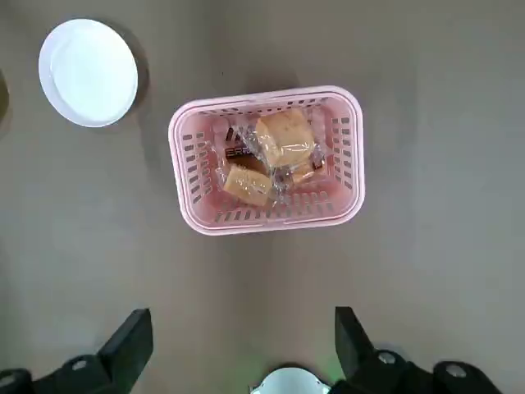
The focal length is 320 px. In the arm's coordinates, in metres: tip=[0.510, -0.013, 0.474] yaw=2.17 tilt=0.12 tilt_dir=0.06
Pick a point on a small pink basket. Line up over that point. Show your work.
Small pink basket: at (329, 203)
Going straight down, the gripper lands at: (272, 183)
Error right in the picture ≈ 0.092 m
Error up in the picture ≈ -0.034 m
Picture right, in the arm's axes = (cos(yaw), sin(yaw)) = (cos(2.17), sin(2.17)) = (-0.564, 0.826)
Picture up, in the arm's axes = (-sin(yaw), cos(yaw)) = (-0.826, -0.564)
Move = error right × picture right + error up × picture up = 0.092 × (-0.564, 0.826) + (-0.034) × (-0.826, -0.564) = (-0.024, 0.095) m
Goal = tip + move = (0.510, -0.013) + (-0.024, 0.095) = (0.486, 0.082) m
Distance to move = √((-0.024)² + 0.095²) = 0.098 m
Lined up already (within 0.02 m)? 0.098 ≥ 0.02, so no
